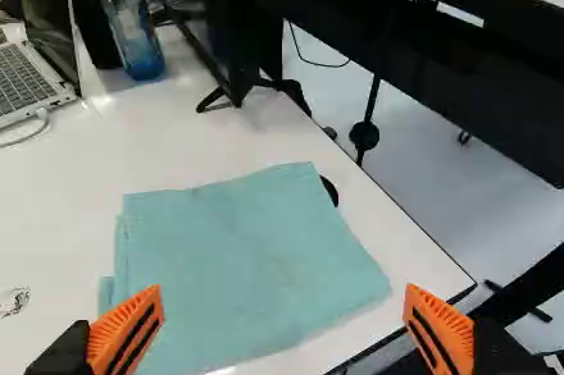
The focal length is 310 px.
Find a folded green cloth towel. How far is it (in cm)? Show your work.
Pixel: (241, 264)
Opposite edges: (112, 297), (356, 242)
Size in pixels = √((356 − 112)² + (297 − 242)²) = 250 px
Physical size ≈ 25.0 cm
Depth = focal length × physical size ÷ size in pixels = 310 × 25.0 ÷ 250 = 31.0 cm
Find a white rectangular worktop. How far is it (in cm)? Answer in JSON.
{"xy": [10, 213], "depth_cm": 36.7}
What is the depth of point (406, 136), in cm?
170.2
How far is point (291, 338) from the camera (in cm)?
27.3
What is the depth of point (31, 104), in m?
0.49
